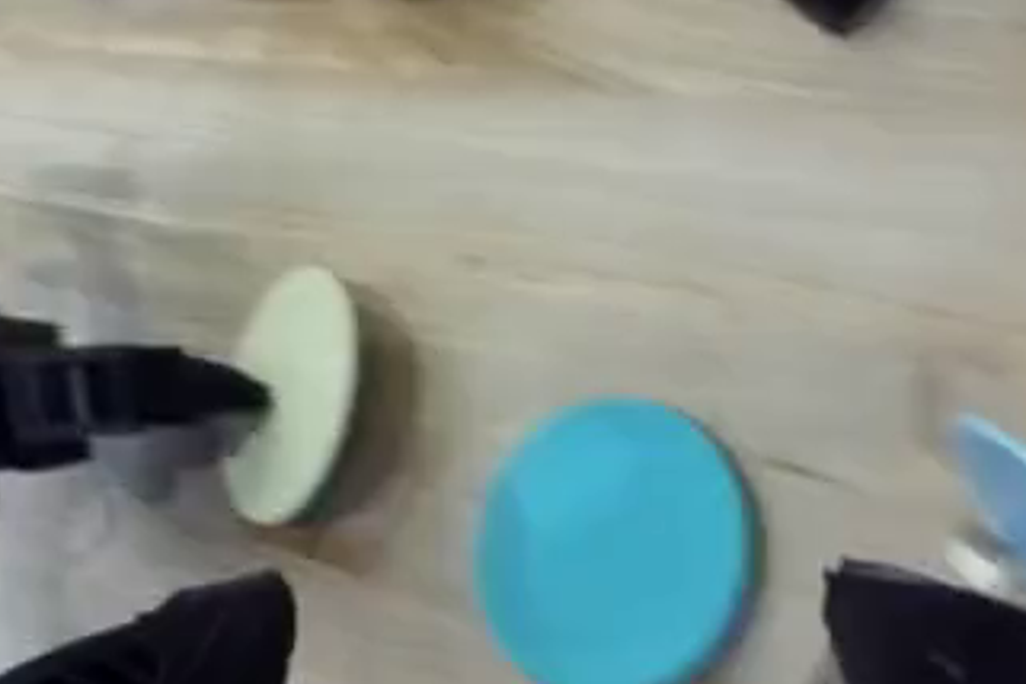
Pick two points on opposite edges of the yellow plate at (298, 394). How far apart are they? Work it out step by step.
Physical size ≈ 11.6 cm
Edges: (283, 521), (306, 266)
Size in pixels = sqrt((306 - 283)^2 + (521 - 266)^2) = 256 px
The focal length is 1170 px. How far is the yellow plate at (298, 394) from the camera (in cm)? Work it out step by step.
Depth = focal length * physical size / size in pixels = 1170 * 11.6 / 256 = 53.0 cm
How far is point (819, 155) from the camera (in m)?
0.439
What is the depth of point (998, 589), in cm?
37.2
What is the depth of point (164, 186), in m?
0.613
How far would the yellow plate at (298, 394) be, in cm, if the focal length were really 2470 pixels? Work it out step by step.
Depth = focal length * physical size / size in pixels = 2470 * 11.6 / 256 = 111.9 cm
